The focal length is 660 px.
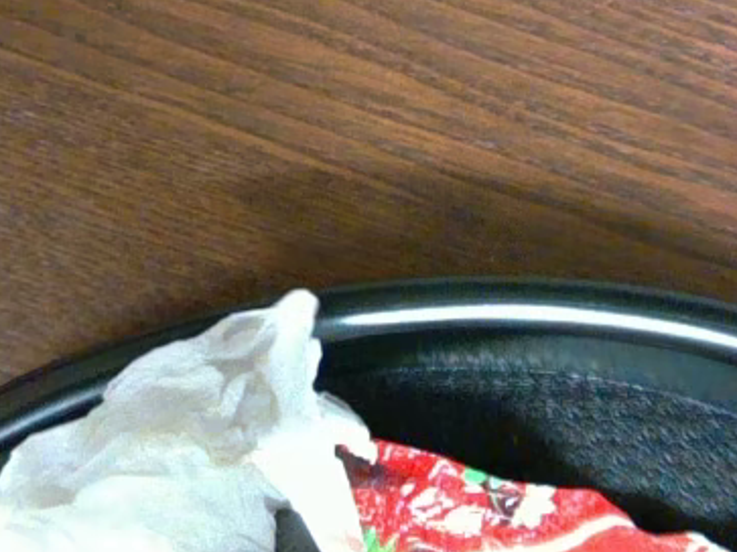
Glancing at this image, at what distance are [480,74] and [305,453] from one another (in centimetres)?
8.9

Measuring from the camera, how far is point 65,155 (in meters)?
0.125

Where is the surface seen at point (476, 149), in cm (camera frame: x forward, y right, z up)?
(14.1, 2.1, 2.6)

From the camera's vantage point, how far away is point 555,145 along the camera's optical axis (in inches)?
5.68

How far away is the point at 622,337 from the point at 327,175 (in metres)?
0.062

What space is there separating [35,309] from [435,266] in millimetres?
81

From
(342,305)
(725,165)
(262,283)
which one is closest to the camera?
(342,305)

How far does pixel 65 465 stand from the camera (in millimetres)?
86

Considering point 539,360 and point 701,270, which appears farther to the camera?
point 701,270

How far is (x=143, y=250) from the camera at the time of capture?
12.7 cm

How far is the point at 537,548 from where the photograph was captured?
117 mm

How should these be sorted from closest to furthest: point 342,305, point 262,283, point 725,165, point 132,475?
1. point 132,475
2. point 342,305
3. point 262,283
4. point 725,165

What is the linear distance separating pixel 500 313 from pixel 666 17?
82mm

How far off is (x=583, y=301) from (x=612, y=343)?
0.60 inches

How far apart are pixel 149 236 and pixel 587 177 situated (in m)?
0.091

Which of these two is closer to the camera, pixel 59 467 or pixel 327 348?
pixel 59 467

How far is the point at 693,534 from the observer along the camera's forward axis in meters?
0.126

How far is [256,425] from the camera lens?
0.090 m

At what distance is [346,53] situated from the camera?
0.137 meters

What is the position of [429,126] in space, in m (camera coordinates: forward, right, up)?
(0.139, 0.012, 0.030)

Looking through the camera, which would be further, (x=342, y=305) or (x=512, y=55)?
(x=512, y=55)

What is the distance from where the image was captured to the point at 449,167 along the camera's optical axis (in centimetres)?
14.0

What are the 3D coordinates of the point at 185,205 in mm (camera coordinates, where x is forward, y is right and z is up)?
(129, -37, 14)
